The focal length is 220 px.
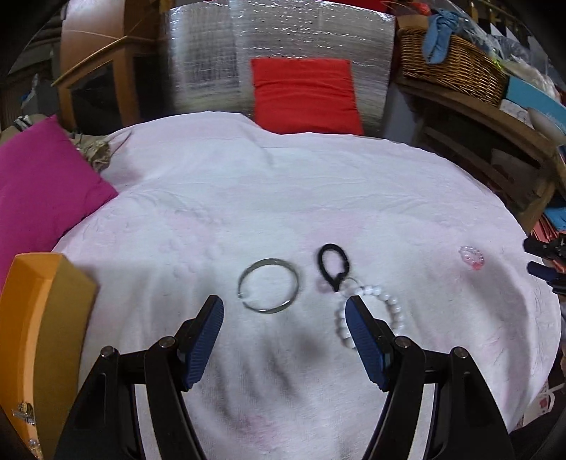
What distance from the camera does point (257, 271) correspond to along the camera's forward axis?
8.65 inches

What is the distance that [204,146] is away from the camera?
44.1cm

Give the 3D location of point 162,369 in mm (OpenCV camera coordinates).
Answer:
(-41, 43, 56)

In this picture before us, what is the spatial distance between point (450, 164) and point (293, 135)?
506mm

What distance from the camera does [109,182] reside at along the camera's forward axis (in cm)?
41.1

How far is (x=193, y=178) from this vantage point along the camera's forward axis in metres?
0.375

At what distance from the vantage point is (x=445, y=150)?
0.772m

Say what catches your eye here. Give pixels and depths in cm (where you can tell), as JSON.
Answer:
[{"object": "pale pink cloth", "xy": [318, 184], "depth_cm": 33.5}, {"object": "orange box", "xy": [39, 318]}, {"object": "metal bangle", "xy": [269, 286]}, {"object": "black hair tie", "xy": [333, 264]}, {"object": "white bead bracelet", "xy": [394, 309]}, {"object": "small clear pink bead ring", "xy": [471, 257]}]

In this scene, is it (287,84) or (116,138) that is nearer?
(116,138)

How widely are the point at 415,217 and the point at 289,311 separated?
0.231 m

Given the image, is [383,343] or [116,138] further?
[116,138]

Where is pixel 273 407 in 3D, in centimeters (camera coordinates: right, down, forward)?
(-0.6, 12.1, 12.6)

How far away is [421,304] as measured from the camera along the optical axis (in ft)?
0.589

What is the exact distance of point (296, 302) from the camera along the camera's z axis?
7.68 inches

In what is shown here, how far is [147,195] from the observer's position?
32.8 centimetres

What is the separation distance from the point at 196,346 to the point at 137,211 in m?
0.309

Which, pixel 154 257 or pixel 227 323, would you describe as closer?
pixel 227 323

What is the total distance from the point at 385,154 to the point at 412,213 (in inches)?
10.48
